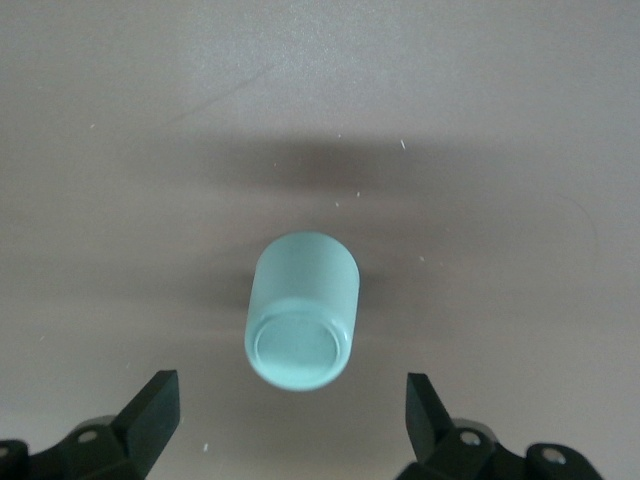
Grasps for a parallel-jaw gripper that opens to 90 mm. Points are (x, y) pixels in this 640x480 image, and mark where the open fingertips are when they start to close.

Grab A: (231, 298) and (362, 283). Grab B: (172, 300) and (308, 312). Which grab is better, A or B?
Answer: A

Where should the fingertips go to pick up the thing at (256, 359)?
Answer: [[233, 305], [369, 320]]

